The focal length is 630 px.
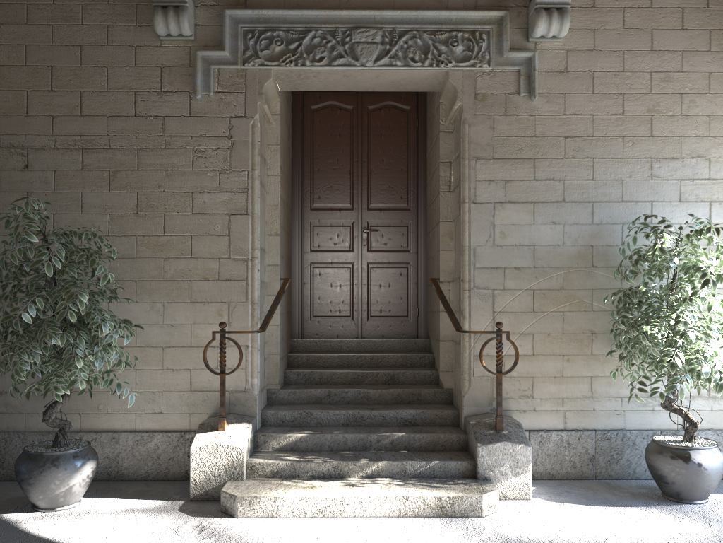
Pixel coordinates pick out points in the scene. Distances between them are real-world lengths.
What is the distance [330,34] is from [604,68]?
5.65ft

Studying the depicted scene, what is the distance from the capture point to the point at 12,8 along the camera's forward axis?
12.7ft

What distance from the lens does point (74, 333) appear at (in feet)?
10.1

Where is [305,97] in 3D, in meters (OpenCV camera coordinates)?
(-0.45, -1.64, 5.07)

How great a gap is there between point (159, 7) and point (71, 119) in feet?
2.86

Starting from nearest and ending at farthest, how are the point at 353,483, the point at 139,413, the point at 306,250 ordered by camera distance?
1. the point at 353,483
2. the point at 139,413
3. the point at 306,250

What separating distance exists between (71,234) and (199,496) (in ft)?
5.09

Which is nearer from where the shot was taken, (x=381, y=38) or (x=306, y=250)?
(x=381, y=38)

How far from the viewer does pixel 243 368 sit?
3.86m

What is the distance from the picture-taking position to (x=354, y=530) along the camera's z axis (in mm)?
2991

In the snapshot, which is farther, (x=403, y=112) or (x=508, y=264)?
(x=403, y=112)

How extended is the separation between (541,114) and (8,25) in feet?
11.0

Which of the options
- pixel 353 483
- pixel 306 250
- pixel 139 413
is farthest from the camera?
pixel 306 250

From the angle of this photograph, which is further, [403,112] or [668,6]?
[403,112]

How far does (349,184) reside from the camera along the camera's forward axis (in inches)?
200

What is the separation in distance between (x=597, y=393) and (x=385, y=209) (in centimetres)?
218

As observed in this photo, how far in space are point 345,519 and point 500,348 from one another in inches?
50.0

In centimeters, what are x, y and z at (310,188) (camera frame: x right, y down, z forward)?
(-41, -91, 507)

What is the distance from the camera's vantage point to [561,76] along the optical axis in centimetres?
389

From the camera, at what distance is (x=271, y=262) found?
4257mm

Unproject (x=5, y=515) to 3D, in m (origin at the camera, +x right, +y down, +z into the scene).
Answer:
(-1.82, 1.10, 3.20)

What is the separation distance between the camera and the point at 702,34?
390cm

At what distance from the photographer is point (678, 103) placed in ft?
12.8
